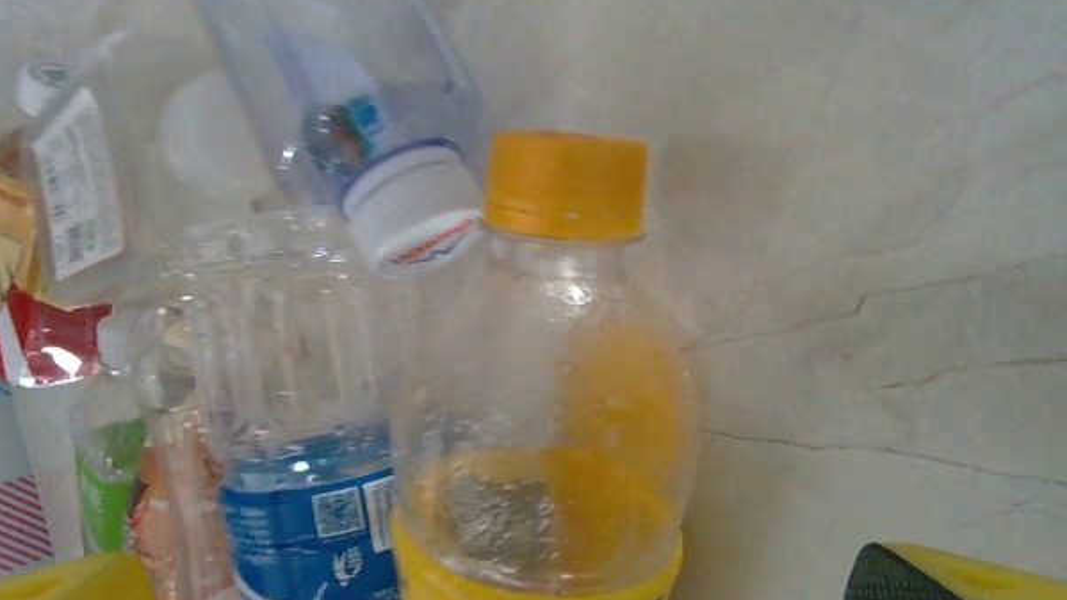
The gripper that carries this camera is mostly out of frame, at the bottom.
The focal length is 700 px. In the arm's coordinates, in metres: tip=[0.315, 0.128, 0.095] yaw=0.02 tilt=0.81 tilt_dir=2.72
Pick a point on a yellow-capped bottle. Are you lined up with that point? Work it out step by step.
Yellow-capped bottle: pixel (545, 421)
Where the gripper would land if lowered vertically: (754, 443)
Error right in the image ≈ -0.022 m
Error up in the image ≈ 0.010 m
Image right, in the arm's axes = (cos(yaw), sin(yaw)) = (cos(0.02), sin(0.02)) = (1.000, 0.020)
Image up, in the arm's axes = (-sin(yaw), cos(yaw)) = (-0.020, 1.000)
Move = error right × image right + error up × image up = -0.022 × (1.000, 0.020) + 0.010 × (-0.020, 1.000) = (-0.022, 0.010) m
New position = tip + move = (0.315, 0.128) + (-0.022, 0.010) = (0.293, 0.138) m
Length of the move = √((-0.022)² + 0.010²) = 0.024 m
Lined up (within 0.02 m)? 0.024 ≥ 0.02, so no
